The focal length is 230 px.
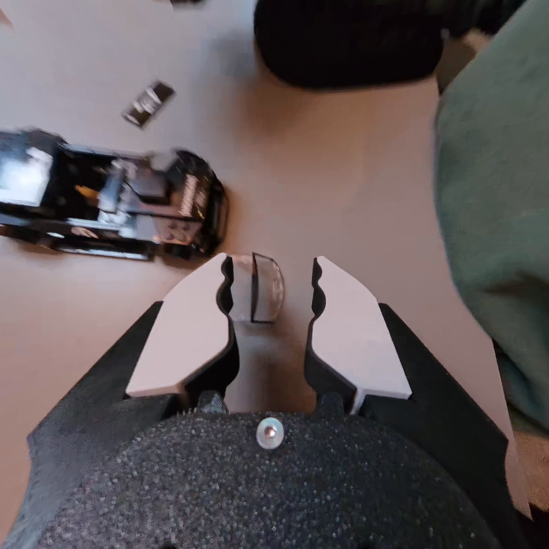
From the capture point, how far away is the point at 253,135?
20.1cm

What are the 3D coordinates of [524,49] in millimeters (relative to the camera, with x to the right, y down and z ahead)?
(163, -146, 150)

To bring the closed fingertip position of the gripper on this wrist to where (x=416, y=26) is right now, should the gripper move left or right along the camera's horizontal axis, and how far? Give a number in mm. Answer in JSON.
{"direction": "right", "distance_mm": 137}

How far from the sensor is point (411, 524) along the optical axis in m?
0.038

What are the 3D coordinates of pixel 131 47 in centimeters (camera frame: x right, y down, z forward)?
(-13.0, -20.7, 21.0)

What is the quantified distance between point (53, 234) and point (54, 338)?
0.067m

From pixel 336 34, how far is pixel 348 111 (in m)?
0.066

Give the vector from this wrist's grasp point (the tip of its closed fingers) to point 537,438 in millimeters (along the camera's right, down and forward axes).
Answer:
(225, 149, 53)

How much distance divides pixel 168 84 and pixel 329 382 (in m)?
0.266

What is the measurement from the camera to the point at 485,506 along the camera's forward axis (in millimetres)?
43

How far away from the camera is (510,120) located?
0.156 metres

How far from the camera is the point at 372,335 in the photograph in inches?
3.06

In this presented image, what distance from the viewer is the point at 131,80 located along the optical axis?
20.1 cm

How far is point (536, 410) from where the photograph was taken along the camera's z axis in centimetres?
17.6

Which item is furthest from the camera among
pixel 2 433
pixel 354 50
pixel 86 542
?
pixel 354 50

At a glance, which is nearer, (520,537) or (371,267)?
(520,537)

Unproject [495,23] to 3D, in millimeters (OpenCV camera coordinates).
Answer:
(219, -249, 228)

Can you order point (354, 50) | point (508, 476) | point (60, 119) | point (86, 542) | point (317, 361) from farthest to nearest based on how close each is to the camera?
point (354, 50) → point (60, 119) → point (508, 476) → point (317, 361) → point (86, 542)

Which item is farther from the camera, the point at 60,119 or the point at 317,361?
the point at 60,119

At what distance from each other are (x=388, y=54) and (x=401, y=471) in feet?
1.005

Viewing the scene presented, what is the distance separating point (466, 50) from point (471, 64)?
4.56 inches

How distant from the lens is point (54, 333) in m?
0.149

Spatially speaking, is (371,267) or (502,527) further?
(371,267)

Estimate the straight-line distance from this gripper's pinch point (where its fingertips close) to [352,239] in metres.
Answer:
0.080

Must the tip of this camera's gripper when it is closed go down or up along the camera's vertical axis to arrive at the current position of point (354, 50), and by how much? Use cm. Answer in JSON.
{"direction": "up", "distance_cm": 19.4}

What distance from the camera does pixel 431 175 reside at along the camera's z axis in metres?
0.210

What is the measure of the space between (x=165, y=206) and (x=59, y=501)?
0.450 ft
